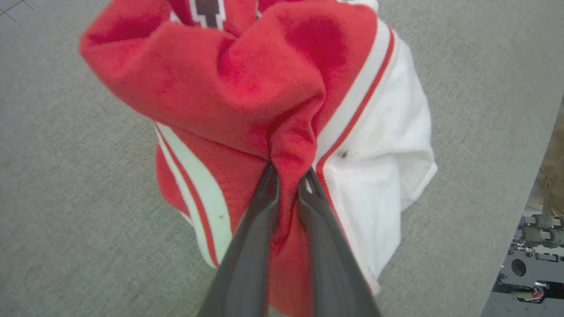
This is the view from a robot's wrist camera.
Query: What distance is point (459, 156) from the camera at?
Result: 0.141 meters
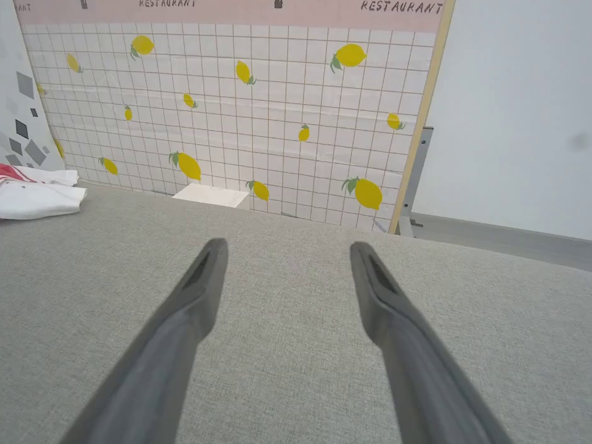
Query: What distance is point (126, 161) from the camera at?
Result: 1.075 meters
